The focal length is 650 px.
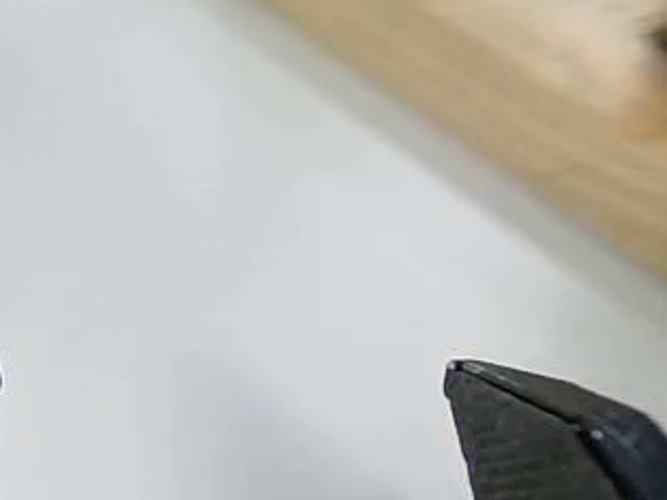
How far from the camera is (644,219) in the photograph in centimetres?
13.3

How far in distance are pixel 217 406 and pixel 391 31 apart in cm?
9.1

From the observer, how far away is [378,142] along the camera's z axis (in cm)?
16.0

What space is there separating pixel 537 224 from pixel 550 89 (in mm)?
27

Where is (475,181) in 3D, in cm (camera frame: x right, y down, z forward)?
(3.0, -1.4, 15.2)

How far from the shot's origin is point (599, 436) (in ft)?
0.22

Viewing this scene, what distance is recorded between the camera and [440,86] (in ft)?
0.51

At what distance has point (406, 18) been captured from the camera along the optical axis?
0.494 feet

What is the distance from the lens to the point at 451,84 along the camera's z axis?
15.2 centimetres

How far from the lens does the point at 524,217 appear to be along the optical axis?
0.478ft

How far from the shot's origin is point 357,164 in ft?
0.52

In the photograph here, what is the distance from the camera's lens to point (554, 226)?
14.4cm

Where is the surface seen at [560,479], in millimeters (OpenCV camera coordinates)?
(24, 24, 69)

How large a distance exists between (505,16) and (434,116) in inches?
1.09

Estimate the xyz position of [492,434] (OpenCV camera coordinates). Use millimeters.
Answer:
(20, 24, 85)
